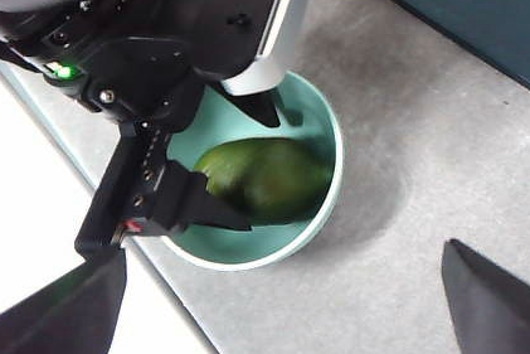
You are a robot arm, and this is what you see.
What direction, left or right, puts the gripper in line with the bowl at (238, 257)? left
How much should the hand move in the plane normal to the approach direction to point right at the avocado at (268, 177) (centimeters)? 0.9 to the left, 6.8 down
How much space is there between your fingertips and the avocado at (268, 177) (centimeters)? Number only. 18.8
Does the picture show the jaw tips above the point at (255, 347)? yes
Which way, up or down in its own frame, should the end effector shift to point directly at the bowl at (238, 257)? down
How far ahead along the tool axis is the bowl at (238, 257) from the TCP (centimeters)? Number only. 16.2
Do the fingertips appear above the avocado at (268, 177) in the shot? no
